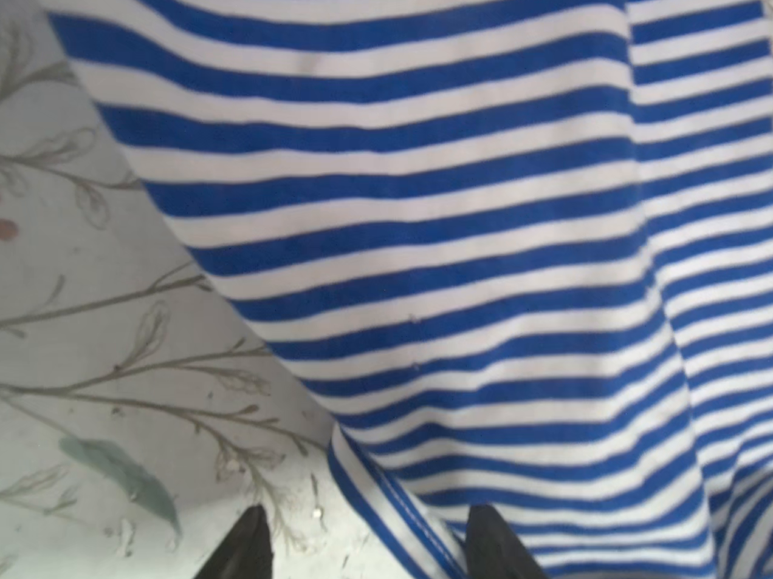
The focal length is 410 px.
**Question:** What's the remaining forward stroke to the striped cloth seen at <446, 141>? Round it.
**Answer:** ~3 cm

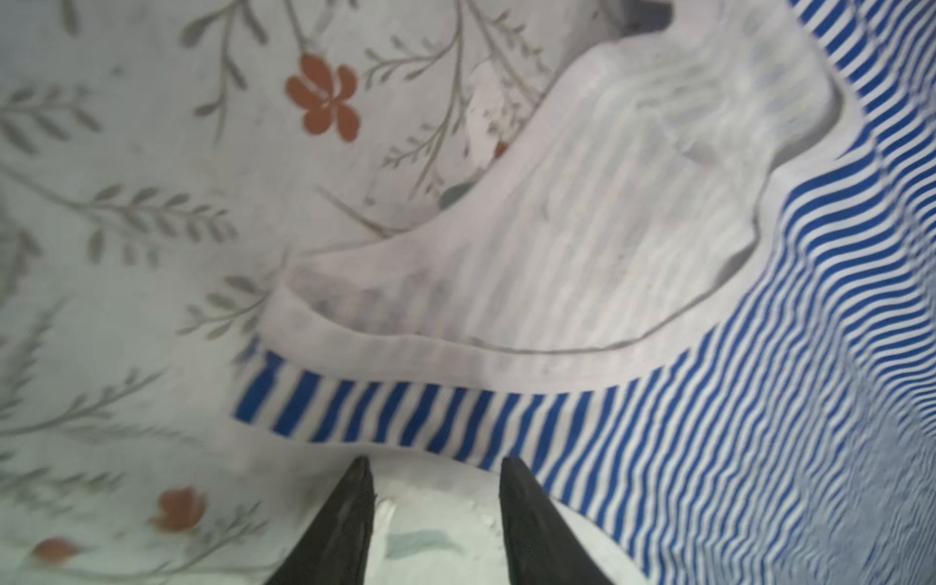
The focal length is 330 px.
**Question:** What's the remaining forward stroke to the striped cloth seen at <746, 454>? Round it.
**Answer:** ~5 cm

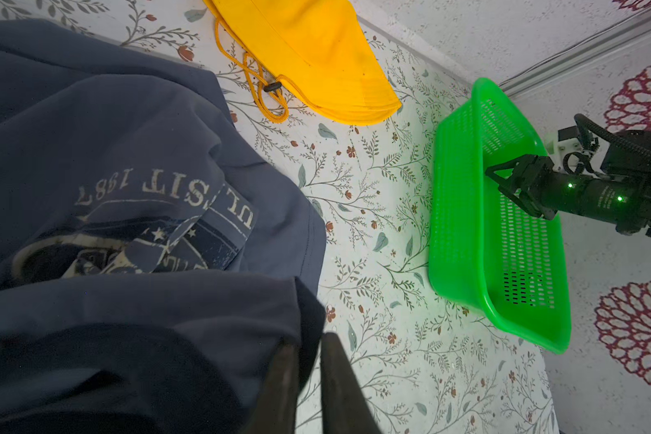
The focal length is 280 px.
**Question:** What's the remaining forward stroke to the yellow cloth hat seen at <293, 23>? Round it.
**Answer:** ~33 cm

